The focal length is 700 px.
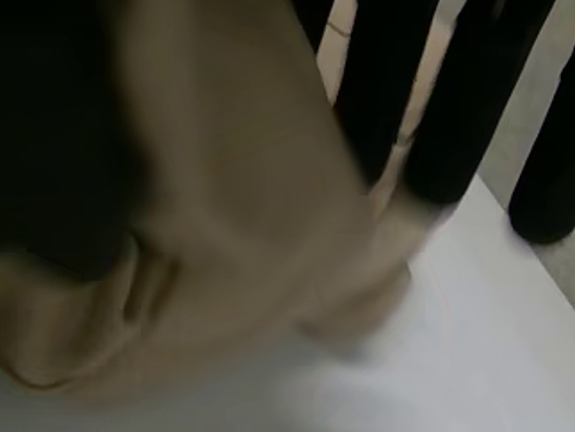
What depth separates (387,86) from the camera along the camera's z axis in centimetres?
14.1

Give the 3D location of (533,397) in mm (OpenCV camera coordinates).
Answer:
(122, 90, 338)

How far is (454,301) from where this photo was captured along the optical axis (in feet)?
1.173

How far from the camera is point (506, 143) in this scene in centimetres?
68.5

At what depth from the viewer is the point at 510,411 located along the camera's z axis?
1.003 feet

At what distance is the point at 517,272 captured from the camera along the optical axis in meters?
0.504

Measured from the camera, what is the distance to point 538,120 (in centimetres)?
66.6

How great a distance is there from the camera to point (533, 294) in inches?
19.34

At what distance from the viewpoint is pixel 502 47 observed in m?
0.129

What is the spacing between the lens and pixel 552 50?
68.3cm
